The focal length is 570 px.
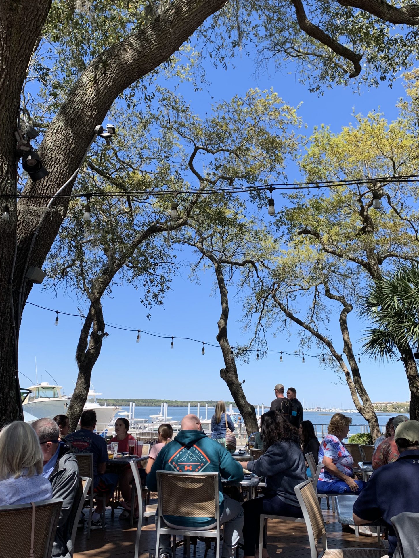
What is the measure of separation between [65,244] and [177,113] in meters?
4.00

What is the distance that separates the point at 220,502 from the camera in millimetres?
4007

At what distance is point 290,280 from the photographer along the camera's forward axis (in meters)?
17.1

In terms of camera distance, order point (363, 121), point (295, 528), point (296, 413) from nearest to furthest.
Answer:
point (295, 528) → point (296, 413) → point (363, 121)

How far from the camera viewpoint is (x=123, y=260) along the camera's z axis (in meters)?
12.5

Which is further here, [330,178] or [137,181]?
[330,178]

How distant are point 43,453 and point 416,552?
2.28 metres

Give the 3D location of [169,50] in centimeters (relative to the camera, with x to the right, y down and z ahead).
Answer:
(-43, -246, 619)

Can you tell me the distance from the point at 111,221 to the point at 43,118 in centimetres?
290

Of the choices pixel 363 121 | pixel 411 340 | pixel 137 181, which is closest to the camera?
pixel 411 340

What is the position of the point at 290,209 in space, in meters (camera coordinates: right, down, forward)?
(2.20, -1.89, 15.55)

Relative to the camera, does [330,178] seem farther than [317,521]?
Yes

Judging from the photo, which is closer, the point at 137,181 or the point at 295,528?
the point at 295,528

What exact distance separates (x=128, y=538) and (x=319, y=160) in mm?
12834

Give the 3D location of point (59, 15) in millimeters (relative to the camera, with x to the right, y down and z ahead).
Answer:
(-2172, -3809, 8357)

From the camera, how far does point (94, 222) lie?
12.8m

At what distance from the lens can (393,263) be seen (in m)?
15.9

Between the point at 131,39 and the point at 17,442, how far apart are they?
15.6 feet

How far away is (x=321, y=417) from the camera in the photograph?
2362 cm

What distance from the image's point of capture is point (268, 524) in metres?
6.40

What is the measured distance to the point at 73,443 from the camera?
5736 millimetres

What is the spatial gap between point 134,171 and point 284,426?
9589 millimetres

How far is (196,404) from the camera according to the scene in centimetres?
1836
